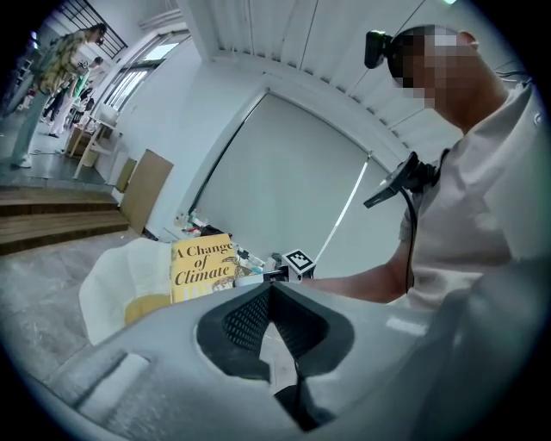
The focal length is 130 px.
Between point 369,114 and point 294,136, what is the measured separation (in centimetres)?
113.7

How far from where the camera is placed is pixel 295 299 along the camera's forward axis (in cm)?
7.6

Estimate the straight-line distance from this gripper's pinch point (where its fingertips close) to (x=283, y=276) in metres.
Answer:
0.174

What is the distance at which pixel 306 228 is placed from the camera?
160.6 cm

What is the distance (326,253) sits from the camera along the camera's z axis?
1.625m

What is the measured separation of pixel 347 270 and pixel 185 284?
77.68 inches

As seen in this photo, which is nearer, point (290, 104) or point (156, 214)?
point (156, 214)

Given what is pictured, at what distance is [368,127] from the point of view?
1357mm

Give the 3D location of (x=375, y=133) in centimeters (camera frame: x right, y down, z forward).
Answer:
(144.9, -122.7, 136.2)

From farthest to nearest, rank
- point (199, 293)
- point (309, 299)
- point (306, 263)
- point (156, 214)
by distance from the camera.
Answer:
1. point (156, 214)
2. point (306, 263)
3. point (199, 293)
4. point (309, 299)

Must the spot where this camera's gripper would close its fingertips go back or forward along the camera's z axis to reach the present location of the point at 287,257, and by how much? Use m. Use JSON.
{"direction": "forward", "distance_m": 0.193}

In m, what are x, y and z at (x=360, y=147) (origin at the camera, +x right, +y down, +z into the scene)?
(1.279, -1.060, 1.571)

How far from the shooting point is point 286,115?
60.93 inches

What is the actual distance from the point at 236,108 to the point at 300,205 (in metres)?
1.496

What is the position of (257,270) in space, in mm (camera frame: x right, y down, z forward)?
(-187, 612, 1477)

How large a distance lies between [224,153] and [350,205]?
1.828m

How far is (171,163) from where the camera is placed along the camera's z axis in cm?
129.7

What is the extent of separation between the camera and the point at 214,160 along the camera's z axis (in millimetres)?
1544

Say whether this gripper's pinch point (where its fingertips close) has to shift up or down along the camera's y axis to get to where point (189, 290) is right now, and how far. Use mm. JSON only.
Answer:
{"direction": "down", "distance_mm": 88}

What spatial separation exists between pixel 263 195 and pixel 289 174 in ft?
1.395

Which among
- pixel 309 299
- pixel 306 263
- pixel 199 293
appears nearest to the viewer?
pixel 309 299

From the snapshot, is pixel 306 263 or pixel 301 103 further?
pixel 301 103

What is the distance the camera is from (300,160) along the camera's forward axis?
1.574m

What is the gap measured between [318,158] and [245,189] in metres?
1.027

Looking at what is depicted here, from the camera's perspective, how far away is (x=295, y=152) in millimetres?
1570

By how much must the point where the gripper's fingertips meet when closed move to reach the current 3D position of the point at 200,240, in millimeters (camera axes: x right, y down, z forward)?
(-203, 3, 207)

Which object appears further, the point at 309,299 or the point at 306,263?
the point at 306,263
